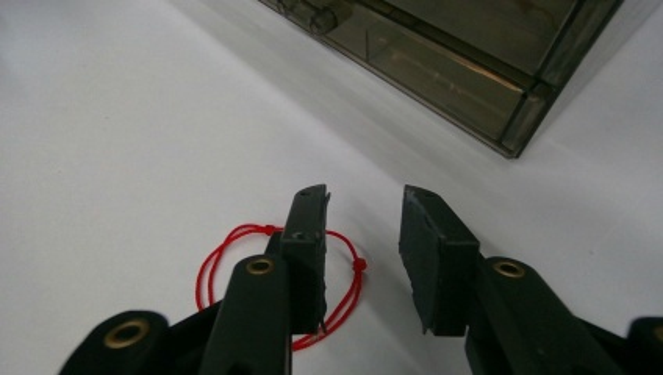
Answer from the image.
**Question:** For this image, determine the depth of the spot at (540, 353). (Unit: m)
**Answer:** 0.046 m

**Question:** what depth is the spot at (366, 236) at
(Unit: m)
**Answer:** 0.128 m

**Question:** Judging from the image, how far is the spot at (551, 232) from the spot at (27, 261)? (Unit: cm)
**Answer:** 20.8 cm

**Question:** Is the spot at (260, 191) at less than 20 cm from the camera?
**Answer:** yep

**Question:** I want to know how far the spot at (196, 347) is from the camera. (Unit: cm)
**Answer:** 6.0 cm

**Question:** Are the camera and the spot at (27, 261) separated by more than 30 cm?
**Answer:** nope

